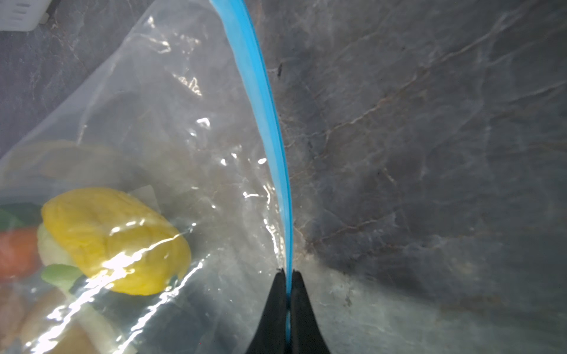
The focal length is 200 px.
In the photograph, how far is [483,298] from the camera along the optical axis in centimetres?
7.8

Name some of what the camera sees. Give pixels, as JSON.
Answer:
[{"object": "light-blue zipper", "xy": [260, 101]}]

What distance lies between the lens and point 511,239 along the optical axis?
0.233 ft

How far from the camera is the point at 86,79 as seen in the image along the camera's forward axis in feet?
0.54

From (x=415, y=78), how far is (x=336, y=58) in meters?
0.03

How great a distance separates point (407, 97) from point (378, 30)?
1.04 inches

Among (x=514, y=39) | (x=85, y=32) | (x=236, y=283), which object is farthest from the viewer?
(x=85, y=32)

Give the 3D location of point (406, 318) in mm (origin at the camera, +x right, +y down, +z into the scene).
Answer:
(55, 64, 92)

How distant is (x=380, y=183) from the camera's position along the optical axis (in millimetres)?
86

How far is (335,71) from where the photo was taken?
0.09 metres

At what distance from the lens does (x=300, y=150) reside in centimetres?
9.8

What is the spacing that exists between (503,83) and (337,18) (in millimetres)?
61

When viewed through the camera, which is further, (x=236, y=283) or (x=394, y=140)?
(x=236, y=283)

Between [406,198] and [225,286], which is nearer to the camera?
[406,198]

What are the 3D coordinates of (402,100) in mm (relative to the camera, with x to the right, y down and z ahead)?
(45, -25, 77)

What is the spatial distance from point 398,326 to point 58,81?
320mm

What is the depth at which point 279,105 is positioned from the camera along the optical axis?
98mm

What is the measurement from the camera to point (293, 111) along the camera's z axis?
0.10 meters
